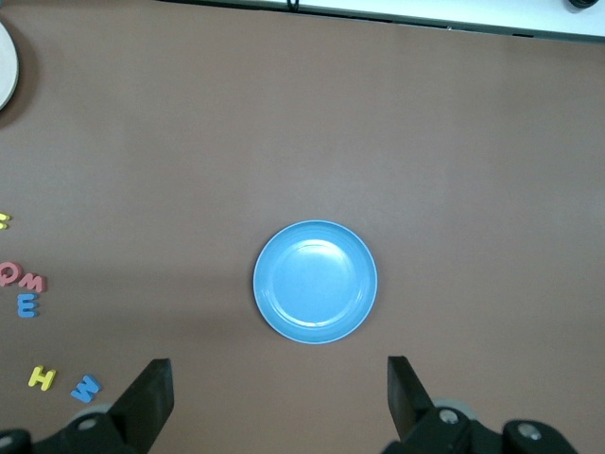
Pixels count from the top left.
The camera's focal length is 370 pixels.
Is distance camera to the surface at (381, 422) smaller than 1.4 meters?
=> Yes
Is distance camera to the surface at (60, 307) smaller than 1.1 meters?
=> Yes
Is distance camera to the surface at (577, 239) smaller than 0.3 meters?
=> No
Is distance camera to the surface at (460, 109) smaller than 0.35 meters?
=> No
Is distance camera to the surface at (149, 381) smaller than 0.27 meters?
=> Yes
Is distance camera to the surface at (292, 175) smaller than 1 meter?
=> Yes
